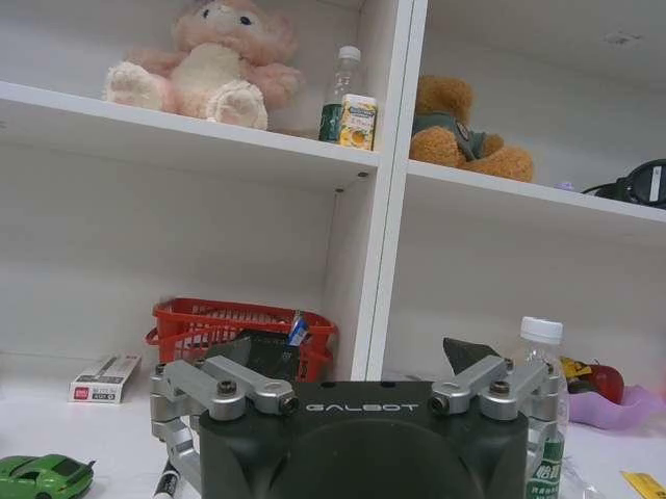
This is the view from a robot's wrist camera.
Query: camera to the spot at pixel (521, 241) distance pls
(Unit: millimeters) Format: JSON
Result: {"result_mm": 818}
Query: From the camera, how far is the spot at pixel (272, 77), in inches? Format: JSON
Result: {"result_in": 23.0}
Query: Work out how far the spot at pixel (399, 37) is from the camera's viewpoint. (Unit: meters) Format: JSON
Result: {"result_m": 0.511}
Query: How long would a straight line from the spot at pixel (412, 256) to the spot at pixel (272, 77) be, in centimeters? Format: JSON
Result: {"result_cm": 39.9}
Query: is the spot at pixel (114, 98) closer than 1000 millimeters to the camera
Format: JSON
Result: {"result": true}
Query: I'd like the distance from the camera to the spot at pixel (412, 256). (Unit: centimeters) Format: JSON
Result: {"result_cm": 77.1}
